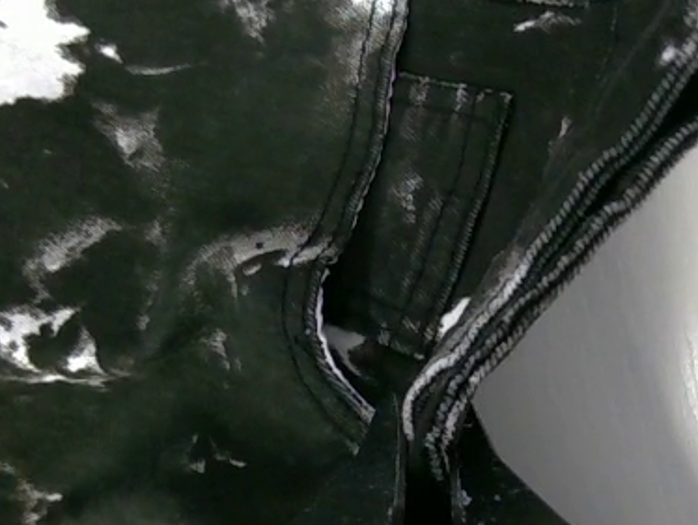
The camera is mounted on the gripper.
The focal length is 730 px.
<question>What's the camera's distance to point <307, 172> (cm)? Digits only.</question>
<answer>20.0</answer>
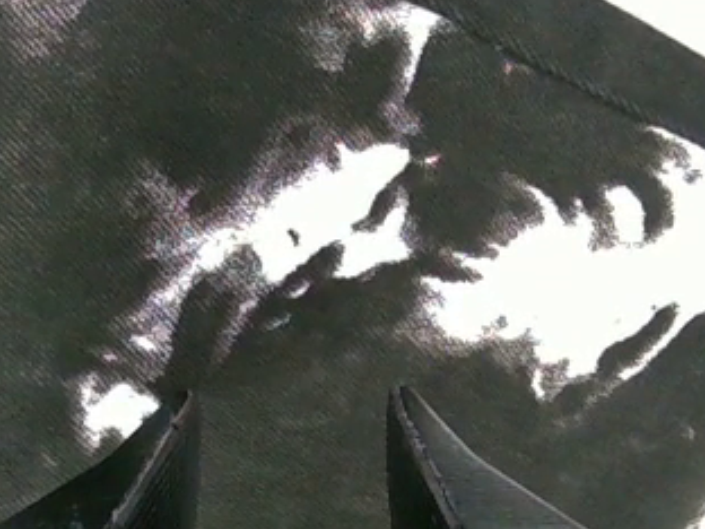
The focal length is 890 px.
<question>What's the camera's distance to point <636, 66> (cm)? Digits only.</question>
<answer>16.5</answer>
